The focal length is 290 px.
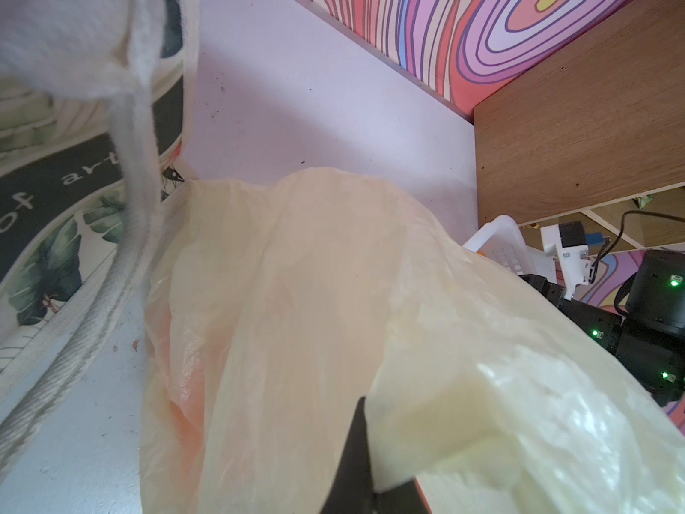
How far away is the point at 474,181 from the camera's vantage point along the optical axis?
21.45 inches

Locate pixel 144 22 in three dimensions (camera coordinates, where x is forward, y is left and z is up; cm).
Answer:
(6.6, 4.2, 4.8)

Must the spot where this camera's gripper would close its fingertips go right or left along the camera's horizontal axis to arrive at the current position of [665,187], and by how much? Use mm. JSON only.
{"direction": "right", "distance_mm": 383}

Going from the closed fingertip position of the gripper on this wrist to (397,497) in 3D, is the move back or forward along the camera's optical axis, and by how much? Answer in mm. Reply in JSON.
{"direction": "back", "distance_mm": 36}

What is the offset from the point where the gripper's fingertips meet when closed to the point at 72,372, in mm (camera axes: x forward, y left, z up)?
(80, 156, -10)

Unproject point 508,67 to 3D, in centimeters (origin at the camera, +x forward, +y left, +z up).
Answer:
(48.6, -30.2, 32.1)

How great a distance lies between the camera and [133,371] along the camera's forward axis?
0.252 m

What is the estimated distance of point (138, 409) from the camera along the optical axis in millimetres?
250

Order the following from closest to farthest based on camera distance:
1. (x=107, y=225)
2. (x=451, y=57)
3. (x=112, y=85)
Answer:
1. (x=112, y=85)
2. (x=107, y=225)
3. (x=451, y=57)

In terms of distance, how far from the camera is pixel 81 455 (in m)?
0.231

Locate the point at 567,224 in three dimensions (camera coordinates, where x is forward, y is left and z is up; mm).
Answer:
(325, -278, 38)

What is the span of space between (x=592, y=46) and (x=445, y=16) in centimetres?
22.9

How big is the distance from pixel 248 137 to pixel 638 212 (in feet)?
2.430

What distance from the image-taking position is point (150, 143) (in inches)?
4.06

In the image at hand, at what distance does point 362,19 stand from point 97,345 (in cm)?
50.3

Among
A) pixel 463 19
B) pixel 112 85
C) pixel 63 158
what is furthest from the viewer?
pixel 463 19

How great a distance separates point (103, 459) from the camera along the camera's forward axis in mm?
237

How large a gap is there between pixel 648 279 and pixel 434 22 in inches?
17.16

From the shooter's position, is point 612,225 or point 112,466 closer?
point 112,466

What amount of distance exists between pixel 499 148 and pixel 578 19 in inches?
7.79

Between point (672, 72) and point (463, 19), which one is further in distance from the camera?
point (463, 19)

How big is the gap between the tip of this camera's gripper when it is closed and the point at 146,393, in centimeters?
23.6

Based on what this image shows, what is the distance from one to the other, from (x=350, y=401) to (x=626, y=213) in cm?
64.6

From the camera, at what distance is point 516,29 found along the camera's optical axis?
0.426 m

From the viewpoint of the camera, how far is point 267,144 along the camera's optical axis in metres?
0.338

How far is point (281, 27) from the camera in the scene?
37.1cm

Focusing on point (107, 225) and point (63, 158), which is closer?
point (63, 158)
